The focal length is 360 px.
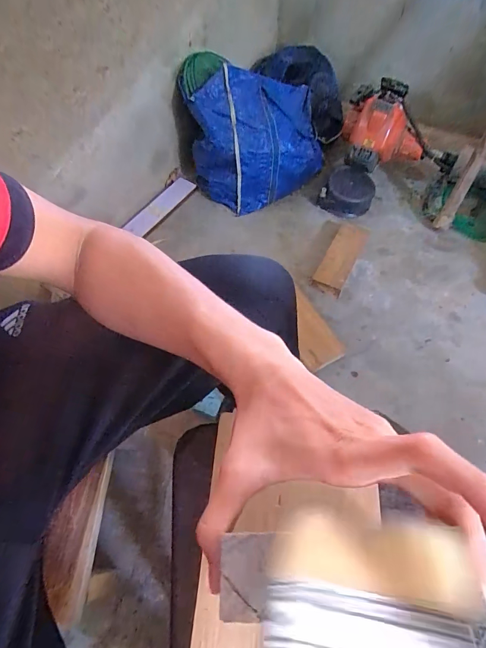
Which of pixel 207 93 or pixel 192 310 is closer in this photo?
pixel 192 310

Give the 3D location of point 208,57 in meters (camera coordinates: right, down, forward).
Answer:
(-0.107, -0.824, 1.101)

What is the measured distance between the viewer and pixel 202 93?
1.016 metres

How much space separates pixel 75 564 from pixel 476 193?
140.6cm

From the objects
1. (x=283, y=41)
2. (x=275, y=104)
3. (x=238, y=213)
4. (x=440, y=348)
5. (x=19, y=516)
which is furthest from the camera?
(x=283, y=41)

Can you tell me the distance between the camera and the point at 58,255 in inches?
12.56

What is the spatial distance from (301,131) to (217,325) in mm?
1030

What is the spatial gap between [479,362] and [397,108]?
746mm

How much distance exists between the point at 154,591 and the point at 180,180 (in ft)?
3.883

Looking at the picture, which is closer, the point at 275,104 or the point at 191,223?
the point at 275,104

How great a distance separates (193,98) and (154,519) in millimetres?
1113

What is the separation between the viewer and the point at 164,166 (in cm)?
126.9

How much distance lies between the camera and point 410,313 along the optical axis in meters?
0.963

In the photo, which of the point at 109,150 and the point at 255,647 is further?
the point at 109,150

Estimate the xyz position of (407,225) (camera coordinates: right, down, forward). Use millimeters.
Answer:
(519, -311, 1121)

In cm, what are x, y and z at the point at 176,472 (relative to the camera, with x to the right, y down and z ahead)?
(-6.8, 15.3, 36.6)

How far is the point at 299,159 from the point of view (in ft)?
3.648

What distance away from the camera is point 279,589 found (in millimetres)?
147

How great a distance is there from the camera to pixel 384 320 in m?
0.957

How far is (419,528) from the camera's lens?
16.2 centimetres

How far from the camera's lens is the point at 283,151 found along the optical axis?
1071 millimetres

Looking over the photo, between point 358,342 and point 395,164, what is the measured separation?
2.007 feet

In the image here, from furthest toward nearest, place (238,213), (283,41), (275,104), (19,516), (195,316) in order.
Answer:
1. (283,41)
2. (238,213)
3. (275,104)
4. (19,516)
5. (195,316)
